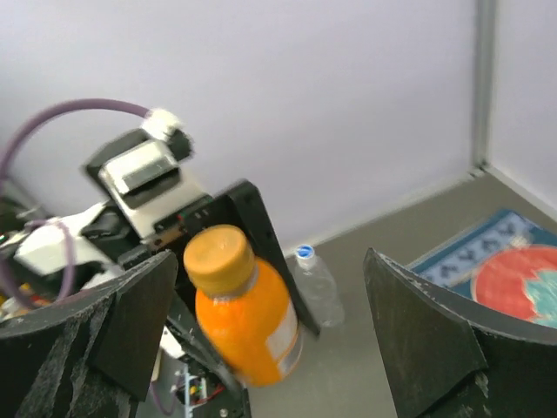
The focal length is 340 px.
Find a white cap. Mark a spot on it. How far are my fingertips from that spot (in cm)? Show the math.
Where the fingertips would meet: pixel (269, 258), depth ≈ 14.9 cm
White cap: pixel (306, 259), depth ≈ 56.2 cm
Forward = object depth - fingertip depth = 56.2 - 14.9 = 41.3 cm
Right of the fingertips ≈ 5.0 cm
Down from the fingertips ≈ 5.8 cm
Straight-line distance = √(forward² + right² + down²) = √(41.3² + 5.0² + 5.8²) = 42.0 cm
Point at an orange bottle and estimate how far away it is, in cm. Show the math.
Location: (244, 309)
Opposite edges: (200, 326), (283, 284)
Span in the image = √((283 - 200)² + (326 - 284)²) = 93 px
Actual span ≈ 5.9 cm
Distance = focal length · actual span / span in the image = 340 · 5.9 / 93 = 21.6 cm
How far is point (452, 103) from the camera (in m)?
0.793
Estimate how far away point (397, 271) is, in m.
0.116
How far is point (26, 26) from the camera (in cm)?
54.3
